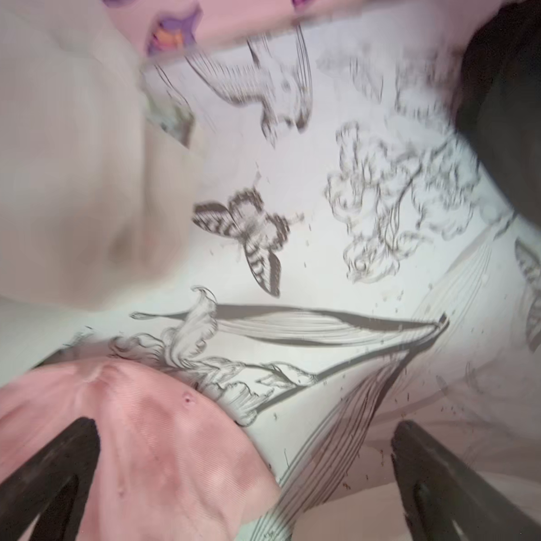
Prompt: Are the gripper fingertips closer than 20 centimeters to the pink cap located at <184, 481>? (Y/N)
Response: Y

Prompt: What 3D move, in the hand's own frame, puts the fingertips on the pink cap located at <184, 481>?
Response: left: 3.4 centimeters / down: 8.6 centimeters / forward: 3.5 centimeters

